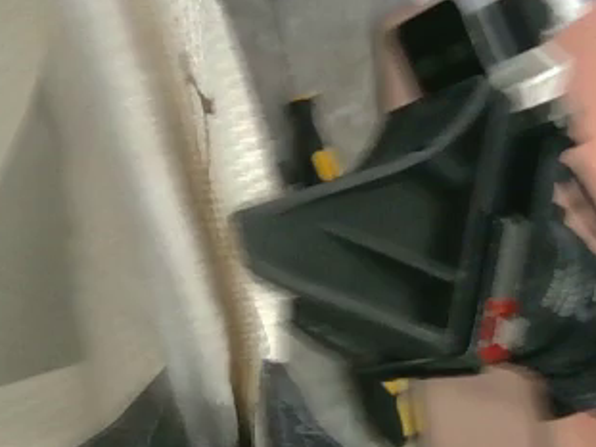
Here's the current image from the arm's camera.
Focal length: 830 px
[request] depth from camera for pixel [434, 116]
Use mm. Tell me briefly.
[reply] Roughly 289 mm.
[request] Which is at less depth: pixel [556, 363] or pixel [135, 434]? Tell me briefly.
[reply] Pixel [135, 434], it seems.
[request] Now find how far pixel [357, 399] is from pixel [135, 434]. Use mm. Tell me briefly.
[reply] approx 426 mm
[request] How far does the camera sit from pixel [508, 411]? Use mm. Tell me briefly.
[reply] Roughly 591 mm from the viewpoint.
[request] What's the distance from my viewpoint to pixel [357, 399]? Use mm. Tell me briefly.
[reply] Maybe 515 mm.
